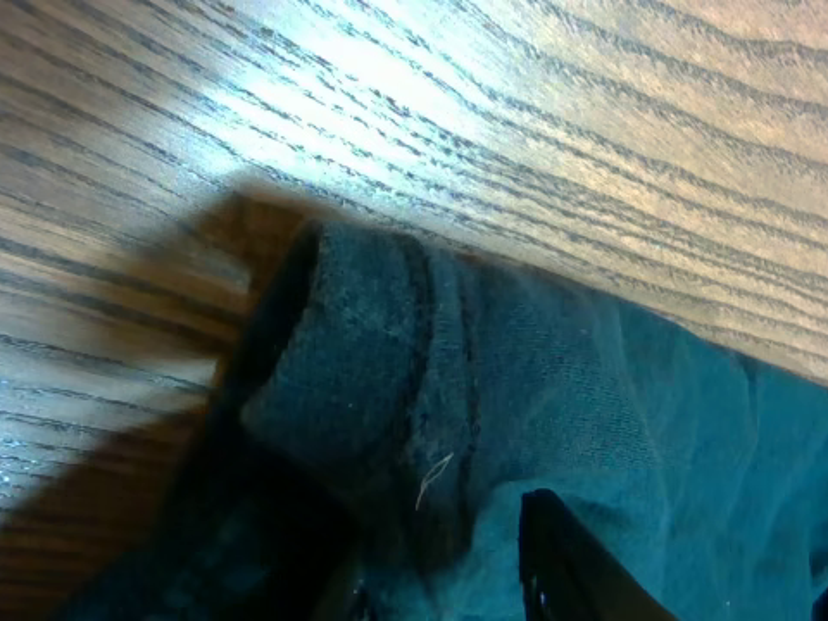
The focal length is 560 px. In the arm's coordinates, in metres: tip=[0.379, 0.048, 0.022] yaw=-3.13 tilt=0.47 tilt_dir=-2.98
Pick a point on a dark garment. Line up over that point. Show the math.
Dark garment: at (459, 382)
Spot straight below the gripper: (425, 474)
Offset right in the picture ~ 0.008 m
Offset up in the picture ~ 0.015 m
Picture right, in the arm's axes = (cos(yaw), sin(yaw)) = (cos(-3.13), sin(-3.13)) = (-1.000, -0.012)
Picture up, in the arm's axes = (-sin(yaw), cos(yaw)) = (0.012, -1.000)
Move = offset right * picture right + offset up * picture up = 0.008 * (-1.000, -0.012) + 0.015 * (0.012, -1.000) = (-0.008, -0.015) m
Goal = tip + move = (0.379, 0.048) + (-0.008, -0.015) = (0.371, 0.033) m
Length of the move = sqrt((-0.008)**2 + (-0.015)**2) = 0.017 m
Already lined up (within 0.02 m)? 0.017 < 0.02, so yes
